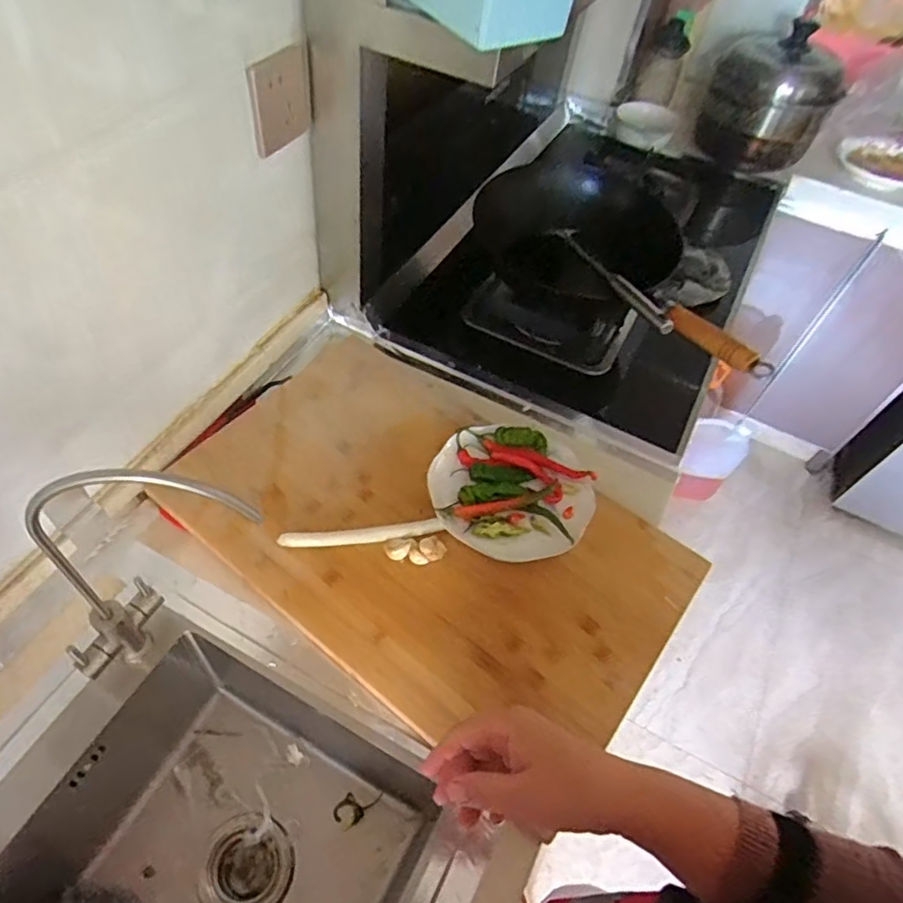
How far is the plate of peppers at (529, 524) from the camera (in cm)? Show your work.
Edge pixels: (428, 494), (595, 494)
Actual size ≈ 21.4 cm
Size in pixels = 595 − 428 = 167 px
Focal length ≈ 600 px
Depth = focal length × actual size ÷ size in pixels = 600 × 21.4 ÷ 167 = 76.9 cm
